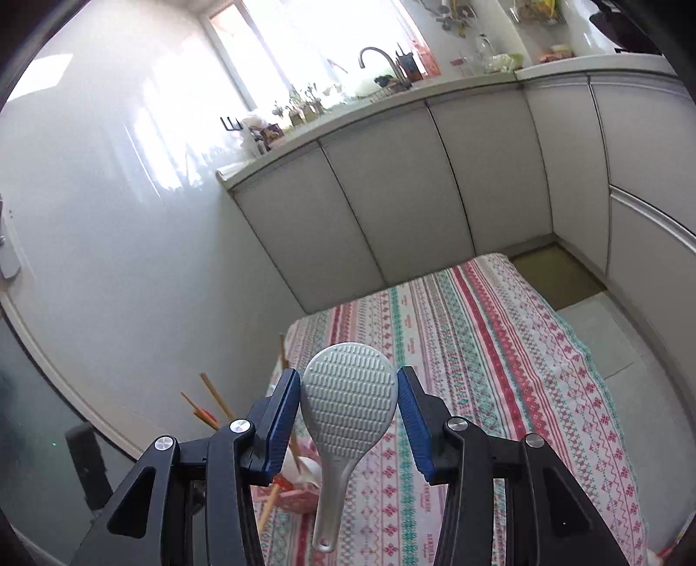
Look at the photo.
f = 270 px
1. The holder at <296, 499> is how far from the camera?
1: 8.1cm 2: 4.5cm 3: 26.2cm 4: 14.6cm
3
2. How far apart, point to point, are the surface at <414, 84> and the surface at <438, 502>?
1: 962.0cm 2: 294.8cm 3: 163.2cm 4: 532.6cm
3
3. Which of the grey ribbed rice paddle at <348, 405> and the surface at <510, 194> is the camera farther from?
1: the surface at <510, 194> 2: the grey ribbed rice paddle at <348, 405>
1
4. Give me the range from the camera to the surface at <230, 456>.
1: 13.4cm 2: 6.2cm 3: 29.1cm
2
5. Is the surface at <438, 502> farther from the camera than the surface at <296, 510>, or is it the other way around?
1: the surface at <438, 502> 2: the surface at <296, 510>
2
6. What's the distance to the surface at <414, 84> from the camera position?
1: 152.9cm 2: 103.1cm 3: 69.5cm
2
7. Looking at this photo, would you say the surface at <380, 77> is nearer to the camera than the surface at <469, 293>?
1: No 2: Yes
1
